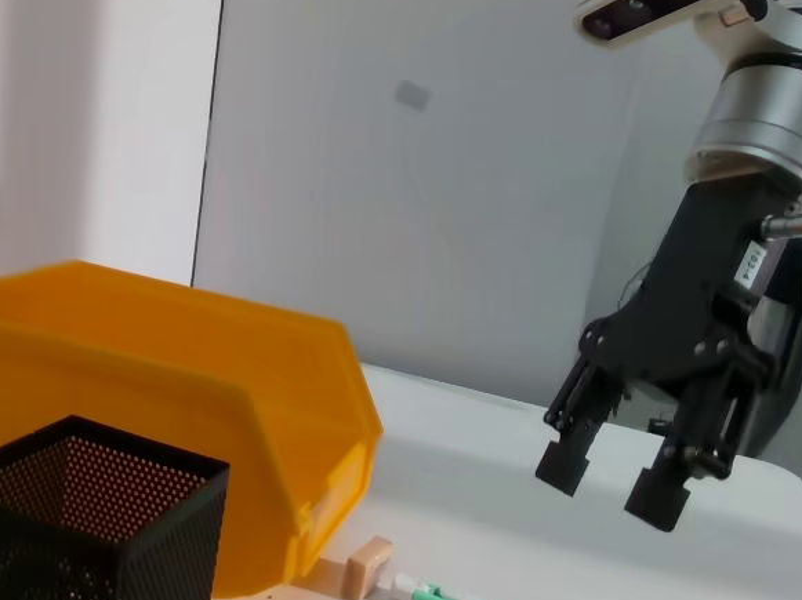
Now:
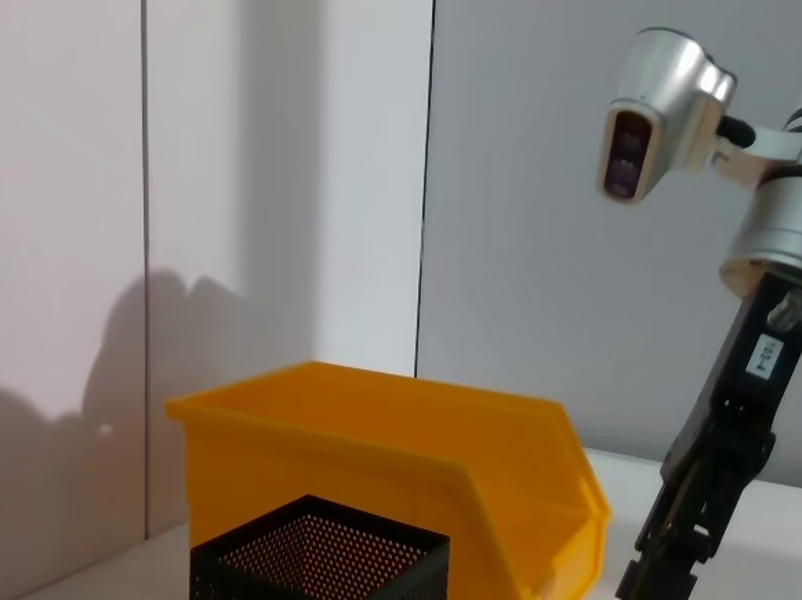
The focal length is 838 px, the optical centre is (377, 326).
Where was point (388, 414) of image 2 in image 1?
[164, 327]
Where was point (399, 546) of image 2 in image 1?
[175, 472]
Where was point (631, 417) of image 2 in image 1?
[403, 336]
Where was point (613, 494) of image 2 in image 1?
[382, 410]
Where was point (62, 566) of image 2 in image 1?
out of view
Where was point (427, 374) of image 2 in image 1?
[204, 284]
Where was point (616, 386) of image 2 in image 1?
[391, 307]
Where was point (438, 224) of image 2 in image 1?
[225, 125]
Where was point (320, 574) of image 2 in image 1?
[84, 500]
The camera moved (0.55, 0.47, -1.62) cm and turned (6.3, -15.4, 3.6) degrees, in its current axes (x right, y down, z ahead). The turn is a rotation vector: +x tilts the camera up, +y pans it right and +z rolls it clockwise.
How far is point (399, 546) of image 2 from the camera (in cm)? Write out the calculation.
Match in image 1: (175, 472)
Lens distortion: small
Without the rotation = (175, 472) rotated by (-6.3, 15.4, -3.6) degrees = (414, 570)
Disparity in y = 570 - 546 = 24 px
Pixels from centre = 570 - 326 = 244 px
Depth = (focal length * move down - pixels from centre * move ahead) / disparity = (838 * 0.47 - 244 * (-1.62)) / 24 = (393.86 - (-395.28)) / 24 = 789.14 / 24 = 32.9 cm
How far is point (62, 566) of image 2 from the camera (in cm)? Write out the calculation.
Match in image 1: out of view, so can't triangulate
Depth by eye: about 51.7 cm
